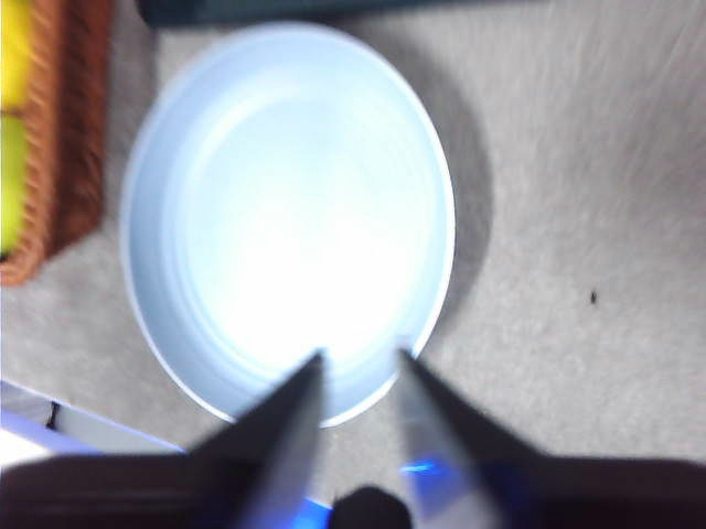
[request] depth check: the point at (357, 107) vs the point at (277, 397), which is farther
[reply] the point at (357, 107)
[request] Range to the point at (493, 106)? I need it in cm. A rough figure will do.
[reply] about 22 cm
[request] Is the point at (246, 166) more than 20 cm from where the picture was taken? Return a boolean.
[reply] true
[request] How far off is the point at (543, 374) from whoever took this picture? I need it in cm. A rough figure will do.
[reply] about 21 cm
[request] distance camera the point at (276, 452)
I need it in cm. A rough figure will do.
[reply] about 8 cm
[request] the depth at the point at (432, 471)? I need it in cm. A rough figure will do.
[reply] about 9 cm
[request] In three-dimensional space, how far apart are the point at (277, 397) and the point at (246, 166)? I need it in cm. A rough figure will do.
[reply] about 20 cm
